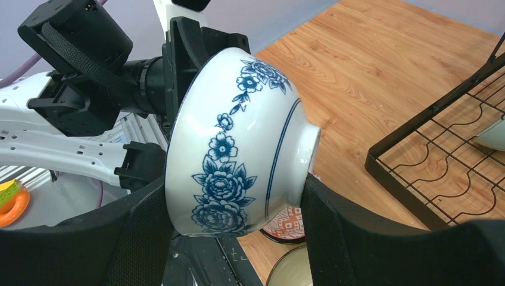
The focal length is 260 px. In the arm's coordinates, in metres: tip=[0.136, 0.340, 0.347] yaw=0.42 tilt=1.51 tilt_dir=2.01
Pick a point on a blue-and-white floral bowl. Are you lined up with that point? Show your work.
Blue-and-white floral bowl: at (244, 141)
Spot straight below the gripper: (239, 175)
Offset right in the image: about 0.016 m
Offset up in the image: about -0.009 m (measured parallel to the ground, though from here the point appears above the landing spot)
Image right, in the arm's axes = (cos(yaw), sin(yaw)) = (cos(0.42), sin(0.42)) = (0.913, 0.408)
Image up, in the arm's axes = (-sin(yaw), cos(yaw)) = (-0.408, 0.913)
Move = offset right * image right + offset up * image up = 0.016 * (0.913, 0.408) + (-0.009) * (-0.408, 0.913) = (0.018, -0.002) m
New position = tip + move = (0.136, 0.340) + (0.018, -0.002) = (0.154, 0.338) m
Length of the move = sqrt(0.018^2 + (-0.002)^2) = 0.018 m
Lined up (within 0.02 m)? 0.018 < 0.02, so yes
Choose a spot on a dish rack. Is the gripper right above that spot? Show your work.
Dish rack: at (439, 172)
Spot straight below the gripper: (239, 175)
Offset right in the image: about 0.253 m
Offset up in the image: about 0.142 m
Image right, in the arm's axes = (cos(yaw), sin(yaw)) = (cos(0.42), sin(0.42)) = (0.913, 0.408)
Image up, in the arm's axes = (-sin(yaw), cos(yaw)) = (-0.408, 0.913)
Move = offset right * image right + offset up * image up = 0.253 * (0.913, 0.408) + 0.142 * (-0.408, 0.913) = (0.173, 0.233) m
New position = tip + move = (0.136, 0.340) + (0.173, 0.233) = (0.309, 0.573) m
Length of the move = sqrt(0.173^2 + 0.233^2) = 0.290 m
Lined up (within 0.02 m)? 0.290 >= 0.02, so no
